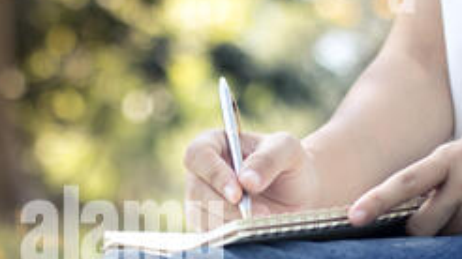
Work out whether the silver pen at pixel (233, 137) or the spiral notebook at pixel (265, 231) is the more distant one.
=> It would be the silver pen.
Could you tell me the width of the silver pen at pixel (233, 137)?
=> roughly 1.0 cm
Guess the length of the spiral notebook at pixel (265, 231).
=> Around 25.4 cm, longest side.
